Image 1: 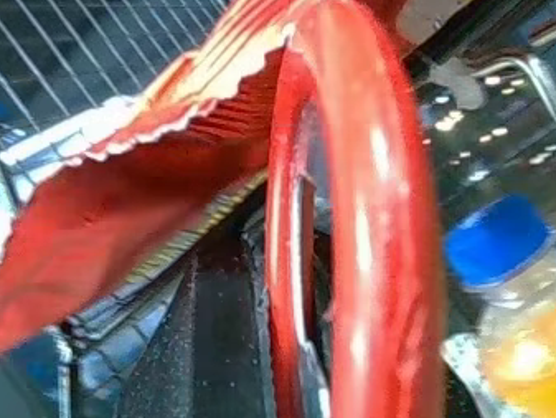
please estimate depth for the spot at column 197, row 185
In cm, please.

~7.9 centimeters

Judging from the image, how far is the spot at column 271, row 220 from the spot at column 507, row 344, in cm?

~14.6 centimeters

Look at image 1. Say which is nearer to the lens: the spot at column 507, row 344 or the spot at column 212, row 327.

the spot at column 212, row 327

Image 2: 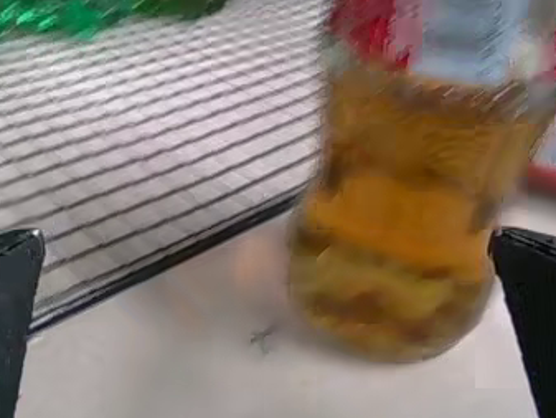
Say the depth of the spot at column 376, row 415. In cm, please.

~15.0 centimeters

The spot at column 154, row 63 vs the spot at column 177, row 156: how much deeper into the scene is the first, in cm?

~6.7 centimeters

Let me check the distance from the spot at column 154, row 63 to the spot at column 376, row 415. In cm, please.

~20.2 centimeters

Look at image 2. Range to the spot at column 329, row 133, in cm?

~15.4 centimeters

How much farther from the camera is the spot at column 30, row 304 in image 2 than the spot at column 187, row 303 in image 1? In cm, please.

2.5 centimeters

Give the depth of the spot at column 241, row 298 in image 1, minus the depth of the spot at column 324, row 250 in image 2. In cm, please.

-9.4 centimeters

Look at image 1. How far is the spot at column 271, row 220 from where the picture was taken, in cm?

~6.9 centimeters

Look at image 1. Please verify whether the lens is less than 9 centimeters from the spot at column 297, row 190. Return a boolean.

true

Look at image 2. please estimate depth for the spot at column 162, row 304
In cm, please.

~17.0 centimeters

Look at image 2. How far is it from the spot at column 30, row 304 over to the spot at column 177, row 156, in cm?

~14.0 centimeters

